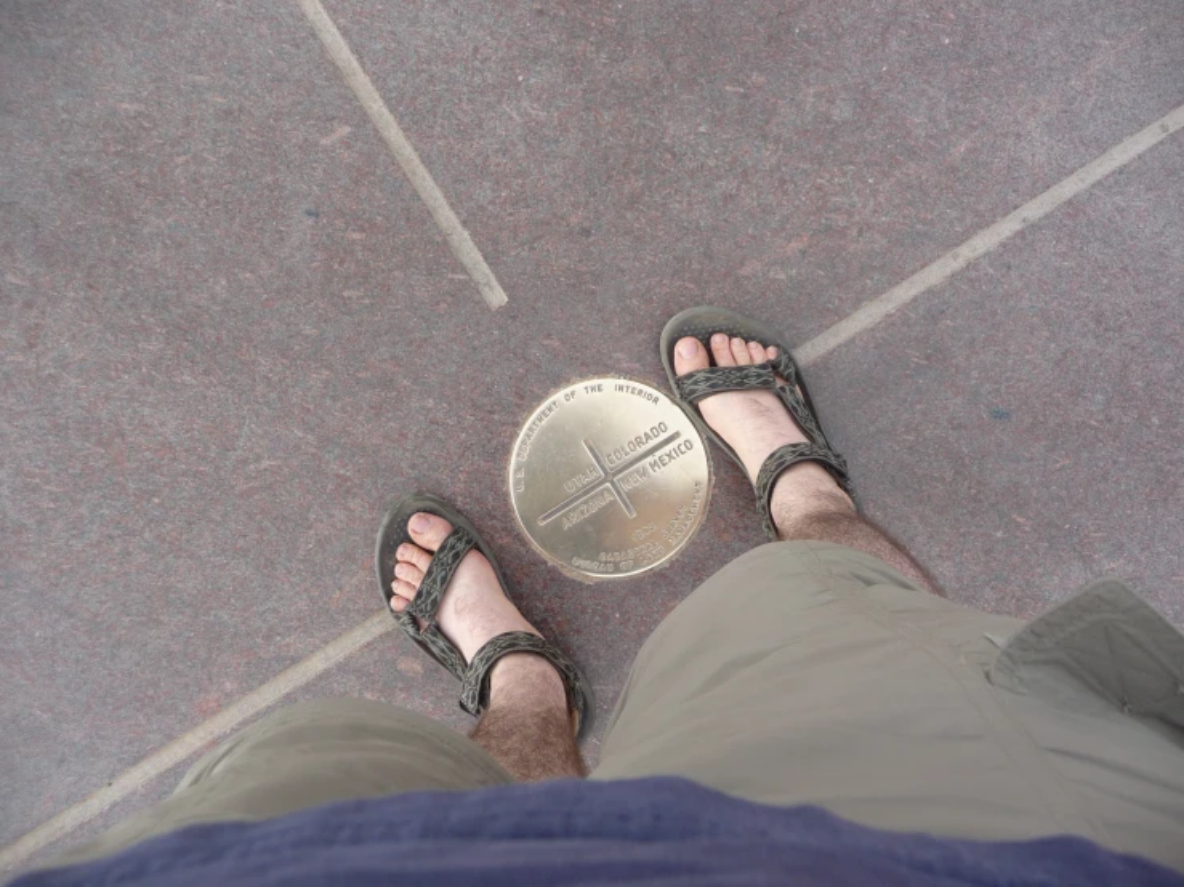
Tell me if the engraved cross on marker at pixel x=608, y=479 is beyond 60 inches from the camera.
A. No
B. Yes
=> A. No
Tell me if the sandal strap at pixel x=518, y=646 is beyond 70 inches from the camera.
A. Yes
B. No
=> B. No
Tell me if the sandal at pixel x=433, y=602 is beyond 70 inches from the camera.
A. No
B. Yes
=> A. No
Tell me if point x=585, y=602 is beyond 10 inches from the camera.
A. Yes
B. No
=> A. Yes
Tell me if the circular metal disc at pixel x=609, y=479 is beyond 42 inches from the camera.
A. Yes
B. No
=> B. No
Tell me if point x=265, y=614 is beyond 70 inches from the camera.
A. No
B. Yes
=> A. No
